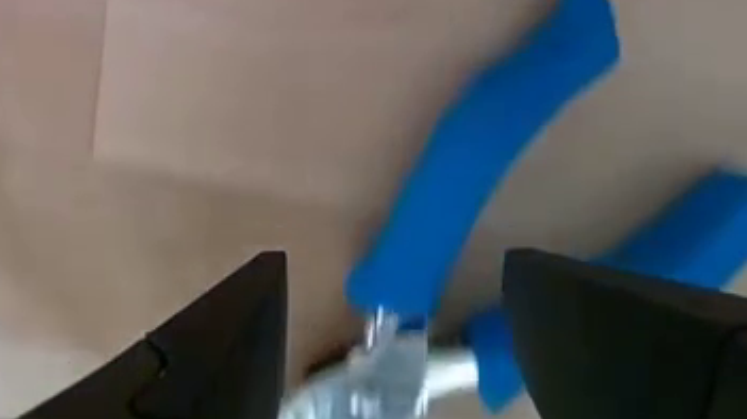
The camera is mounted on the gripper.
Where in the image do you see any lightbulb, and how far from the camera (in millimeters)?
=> Not in view
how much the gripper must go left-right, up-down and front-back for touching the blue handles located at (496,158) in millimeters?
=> 21 right / 9 up / 34 forward
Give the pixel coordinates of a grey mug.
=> Not in view
